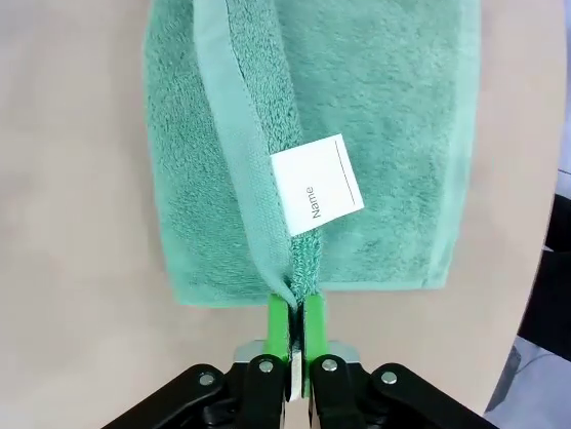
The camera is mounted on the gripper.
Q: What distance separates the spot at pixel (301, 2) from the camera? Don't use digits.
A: nineteen centimetres
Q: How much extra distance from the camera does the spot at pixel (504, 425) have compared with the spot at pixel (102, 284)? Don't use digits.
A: one hundred forty-three centimetres
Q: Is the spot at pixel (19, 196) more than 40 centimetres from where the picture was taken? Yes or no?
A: no
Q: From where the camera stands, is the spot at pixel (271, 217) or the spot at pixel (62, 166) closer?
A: the spot at pixel (271, 217)
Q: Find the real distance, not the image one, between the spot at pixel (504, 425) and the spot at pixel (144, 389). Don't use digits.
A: two hundred twenty-five centimetres
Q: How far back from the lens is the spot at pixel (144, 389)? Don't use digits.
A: twenty-five centimetres
